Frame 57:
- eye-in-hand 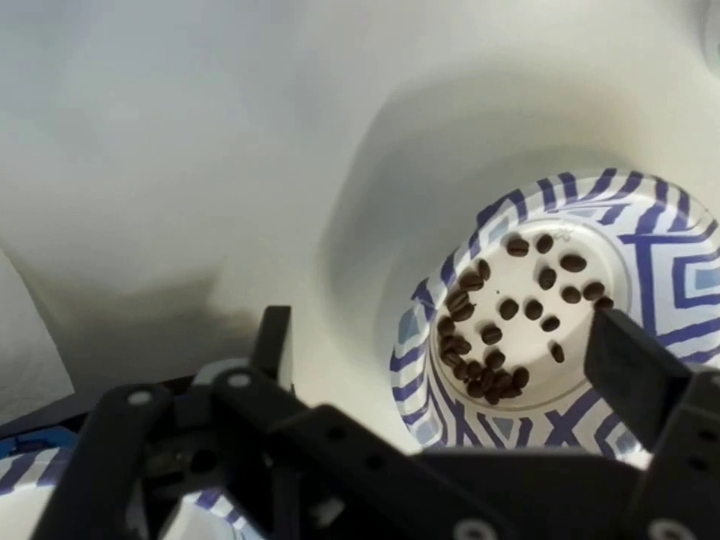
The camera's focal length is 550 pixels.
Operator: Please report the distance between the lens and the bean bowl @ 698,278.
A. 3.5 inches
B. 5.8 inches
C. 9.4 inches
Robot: C
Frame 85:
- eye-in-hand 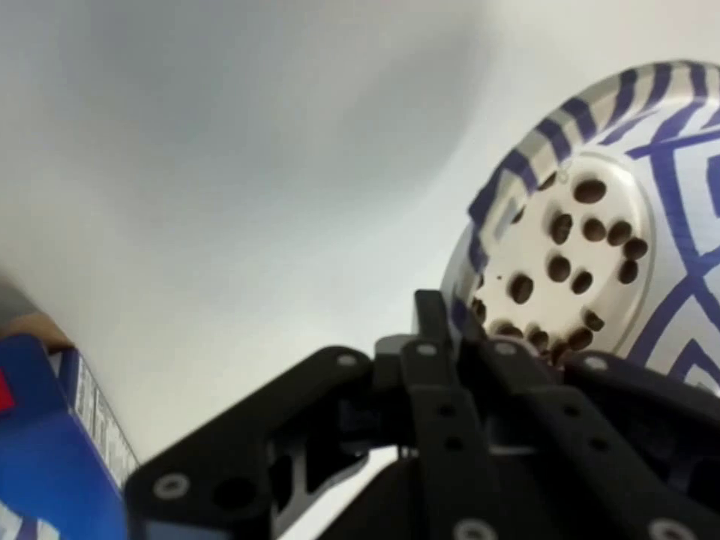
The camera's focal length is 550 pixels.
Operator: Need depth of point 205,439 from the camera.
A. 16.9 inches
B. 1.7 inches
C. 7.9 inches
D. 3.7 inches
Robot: D
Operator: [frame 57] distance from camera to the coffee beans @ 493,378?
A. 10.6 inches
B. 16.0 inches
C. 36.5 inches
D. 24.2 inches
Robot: A
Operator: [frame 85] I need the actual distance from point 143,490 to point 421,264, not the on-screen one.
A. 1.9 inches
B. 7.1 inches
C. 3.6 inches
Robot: B
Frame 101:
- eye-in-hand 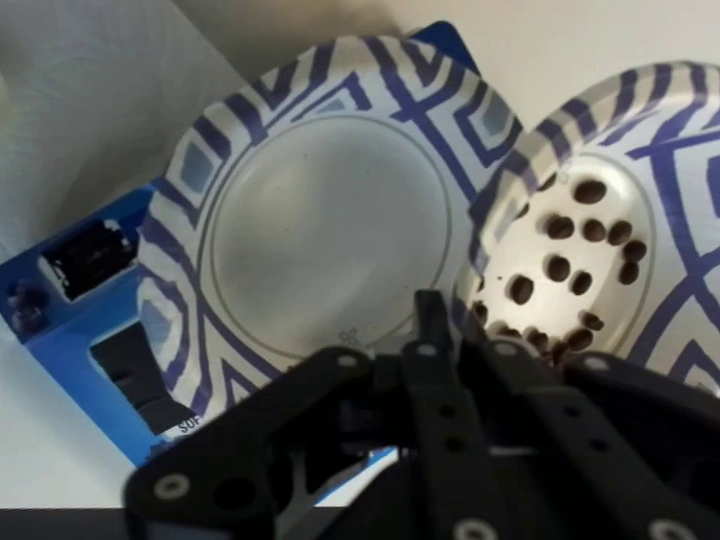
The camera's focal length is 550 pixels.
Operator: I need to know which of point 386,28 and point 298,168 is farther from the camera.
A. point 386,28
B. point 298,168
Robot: A
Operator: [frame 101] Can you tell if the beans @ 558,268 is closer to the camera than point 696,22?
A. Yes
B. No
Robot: A
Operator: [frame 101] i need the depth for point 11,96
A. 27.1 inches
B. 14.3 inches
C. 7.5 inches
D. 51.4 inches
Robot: C
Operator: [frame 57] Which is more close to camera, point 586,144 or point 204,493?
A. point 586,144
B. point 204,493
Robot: B
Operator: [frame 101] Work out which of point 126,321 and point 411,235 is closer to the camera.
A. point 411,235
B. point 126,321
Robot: B
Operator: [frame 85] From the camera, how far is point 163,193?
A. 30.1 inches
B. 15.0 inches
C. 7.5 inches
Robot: C
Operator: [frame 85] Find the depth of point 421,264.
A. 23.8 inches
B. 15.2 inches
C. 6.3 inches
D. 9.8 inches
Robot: D
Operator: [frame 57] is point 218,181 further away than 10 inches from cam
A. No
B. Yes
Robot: A
